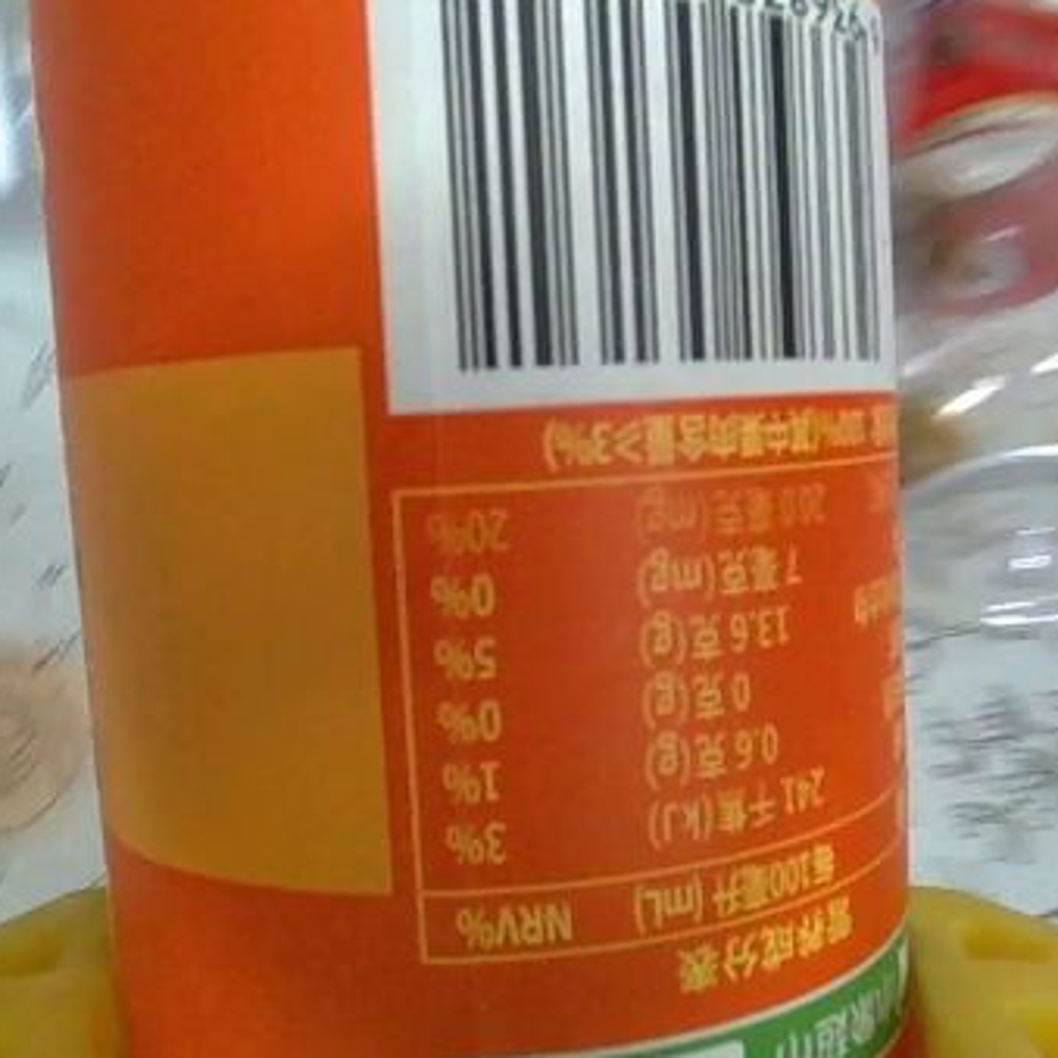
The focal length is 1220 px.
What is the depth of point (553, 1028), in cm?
6.2
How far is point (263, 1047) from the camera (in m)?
0.065
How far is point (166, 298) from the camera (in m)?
0.063
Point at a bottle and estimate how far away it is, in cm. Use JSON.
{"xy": [463, 79], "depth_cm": 5.8}
